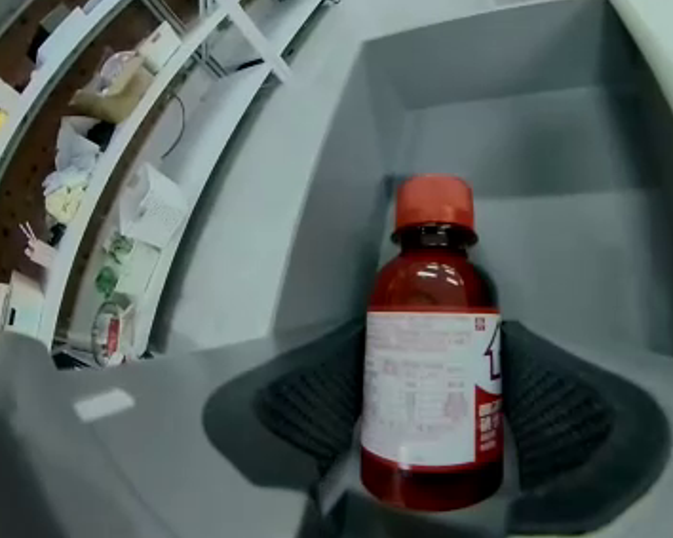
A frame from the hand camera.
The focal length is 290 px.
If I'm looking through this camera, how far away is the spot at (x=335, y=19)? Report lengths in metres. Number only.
1.623
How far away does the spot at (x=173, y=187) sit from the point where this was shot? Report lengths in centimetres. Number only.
139.2
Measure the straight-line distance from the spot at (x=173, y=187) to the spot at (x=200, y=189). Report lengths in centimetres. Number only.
13.2
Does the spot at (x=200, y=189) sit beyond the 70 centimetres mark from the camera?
yes
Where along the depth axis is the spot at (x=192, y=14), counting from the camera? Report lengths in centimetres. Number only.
147.9
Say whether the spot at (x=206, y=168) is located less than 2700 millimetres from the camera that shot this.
yes
